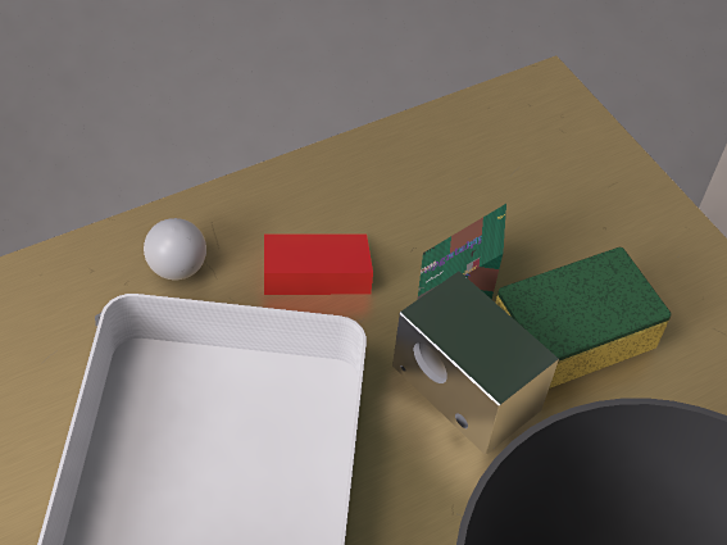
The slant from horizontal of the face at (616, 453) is 84°.
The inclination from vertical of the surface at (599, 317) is 90°.
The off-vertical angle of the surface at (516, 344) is 90°.
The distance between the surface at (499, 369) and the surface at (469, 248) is 10.9 cm.
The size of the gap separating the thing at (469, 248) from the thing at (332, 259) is 3.1 cm.
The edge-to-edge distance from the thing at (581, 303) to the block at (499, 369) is 0.5 cm.
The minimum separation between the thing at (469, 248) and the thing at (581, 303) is 0.8 cm.
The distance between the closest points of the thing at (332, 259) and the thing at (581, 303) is 8.0 cm.
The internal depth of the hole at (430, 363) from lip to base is 0.5 cm.
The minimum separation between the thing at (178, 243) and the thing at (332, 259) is 3.7 cm.
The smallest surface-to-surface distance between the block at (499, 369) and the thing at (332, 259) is 5.0 cm.
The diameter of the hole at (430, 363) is 2.9 cm.
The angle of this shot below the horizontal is 52°.
